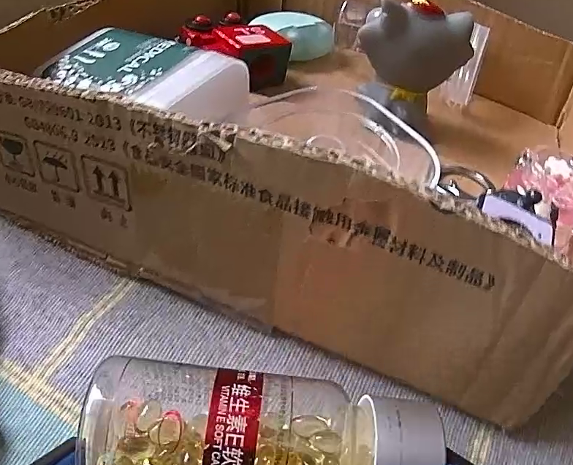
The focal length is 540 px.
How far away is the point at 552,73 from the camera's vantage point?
312 millimetres

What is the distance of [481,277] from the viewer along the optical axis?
0.450 ft

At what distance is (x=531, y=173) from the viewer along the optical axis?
183 millimetres

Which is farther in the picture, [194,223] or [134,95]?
[134,95]

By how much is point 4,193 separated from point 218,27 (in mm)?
150

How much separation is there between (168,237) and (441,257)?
0.09 metres

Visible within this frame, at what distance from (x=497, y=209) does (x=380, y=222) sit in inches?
1.76

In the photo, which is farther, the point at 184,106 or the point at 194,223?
the point at 184,106

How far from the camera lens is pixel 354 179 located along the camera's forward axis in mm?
138

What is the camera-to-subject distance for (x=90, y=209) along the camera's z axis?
192 mm

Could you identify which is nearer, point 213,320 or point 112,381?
point 112,381

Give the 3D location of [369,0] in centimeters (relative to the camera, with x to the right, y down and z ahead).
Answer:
(5.6, -15.8, 34.1)

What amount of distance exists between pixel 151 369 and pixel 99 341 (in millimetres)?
77

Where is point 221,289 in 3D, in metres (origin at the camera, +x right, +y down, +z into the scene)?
(-0.023, 0.020, 0.188)

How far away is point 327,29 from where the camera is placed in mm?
336

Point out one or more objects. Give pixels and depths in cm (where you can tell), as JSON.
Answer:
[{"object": "pink keychain charm", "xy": [553, 187], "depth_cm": 17.6}, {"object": "red toy vehicle", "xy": [239, 44]}, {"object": "green-and-white container", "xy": [133, 66], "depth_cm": 21.8}, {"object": "grey animal figurine", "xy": [407, 41], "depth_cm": 24.6}]

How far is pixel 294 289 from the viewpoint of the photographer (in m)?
0.17

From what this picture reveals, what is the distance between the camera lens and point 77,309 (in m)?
0.20
